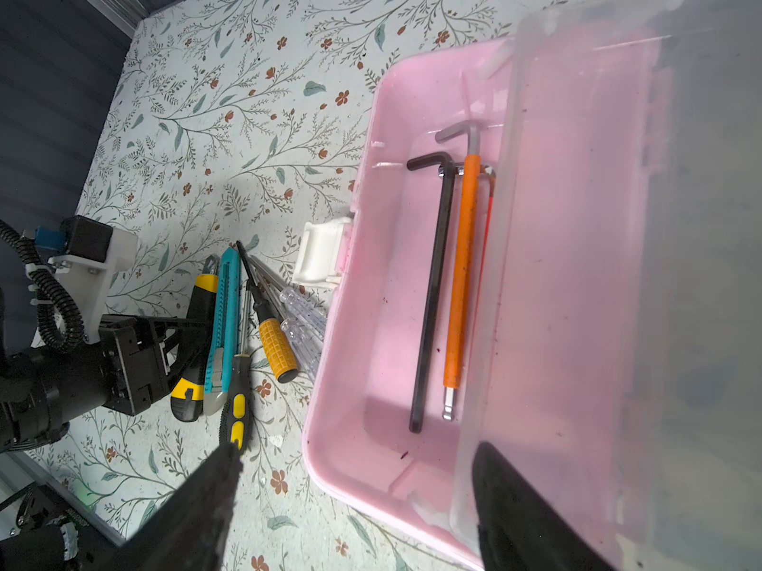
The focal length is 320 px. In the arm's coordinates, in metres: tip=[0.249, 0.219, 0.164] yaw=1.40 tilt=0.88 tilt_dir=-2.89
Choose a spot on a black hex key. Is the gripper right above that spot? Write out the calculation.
Black hex key: at (432, 296)
Where the gripper would land: (446, 418)
Offset right in the picture ≈ -0.002 m
Offset up in the picture ≈ 0.080 m
Picture right, in the arm's axes = (cos(yaw), sin(yaw)) = (cos(1.40), sin(1.40)) = (0.170, 0.985)
Picture up, in the arm's axes = (-sin(yaw), cos(yaw)) = (-0.985, 0.170)
Move = offset right · picture right + offset up · picture up = -0.002 · (0.170, 0.985) + 0.080 · (-0.985, 0.170) = (-0.079, 0.012) m
Target = tip + move = (0.249, 0.219) + (-0.079, 0.012) = (0.170, 0.231) m
Length of the move = √((-0.079)² + 0.012²) = 0.080 m
Lined up (within 0.02 m)? 0.080 ≥ 0.02, so no
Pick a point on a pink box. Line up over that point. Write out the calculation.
Pink box: at (361, 346)
Where the gripper would land: (446, 418)
Offset right in the picture ≈ -0.054 m
Offset up in the picture ≈ 0.047 m
Picture right, in the arm's axes = (cos(yaw), sin(yaw)) = (cos(1.40), sin(1.40)) = (0.170, 0.985)
Picture up, in the arm's axes = (-sin(yaw), cos(yaw)) = (-0.985, 0.170)
Move = offset right · picture right + offset up · picture up = -0.054 · (0.170, 0.985) + 0.047 · (-0.985, 0.170) = (-0.055, -0.045) m
Target = tip + move = (0.249, 0.219) + (-0.055, -0.045) = (0.194, 0.174) m
Length of the move = √((-0.055)² + (-0.045)²) = 0.071 m
Already lined up (within 0.02 m)? 0.071 ≥ 0.02, so no
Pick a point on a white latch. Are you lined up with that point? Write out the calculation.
White latch: at (320, 257)
Where the gripper would land: (446, 418)
Offset right in the picture ≈ -0.077 m
Offset up in the picture ≈ 0.109 m
Picture right, in the arm's axes = (cos(yaw), sin(yaw)) = (cos(1.40), sin(1.40)) = (0.170, 0.985)
Picture up, in the arm's axes = (-sin(yaw), cos(yaw)) = (-0.985, 0.170)
Move = offset right · picture right + offset up · picture up = -0.077 · (0.170, 0.985) + 0.109 · (-0.985, 0.170) = (-0.120, -0.057) m
Target = tip + move = (0.249, 0.219) + (-0.120, -0.057) = (0.129, 0.162) m
Length of the move = √((-0.120)² + (-0.057)²) = 0.133 m
Lined up (within 0.02 m)? 0.133 ≥ 0.02, so no
